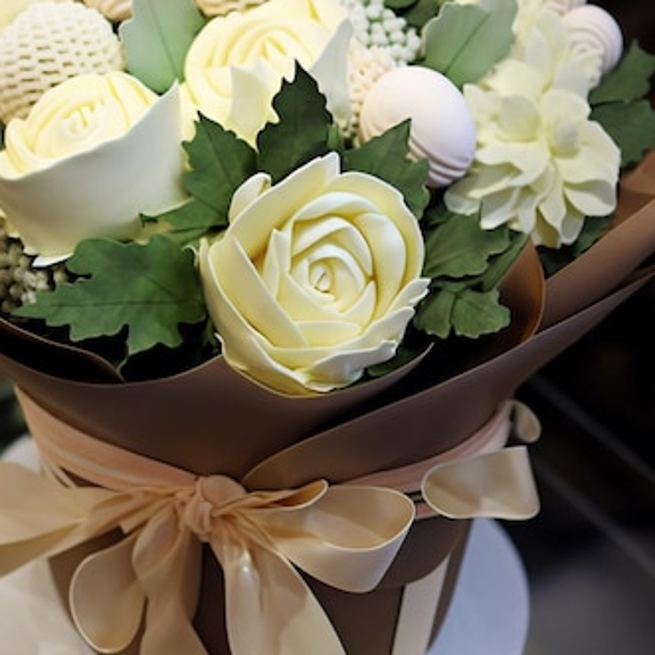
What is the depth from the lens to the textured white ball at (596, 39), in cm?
68.4
